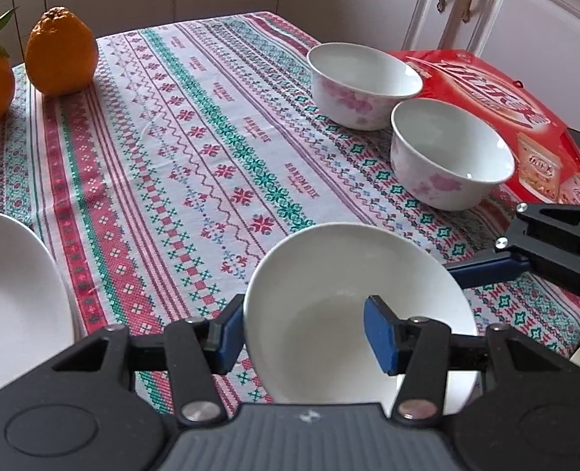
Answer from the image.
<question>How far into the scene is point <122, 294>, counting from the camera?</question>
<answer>200 mm</answer>
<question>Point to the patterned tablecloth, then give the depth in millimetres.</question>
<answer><195, 160>, 275 mm</answer>
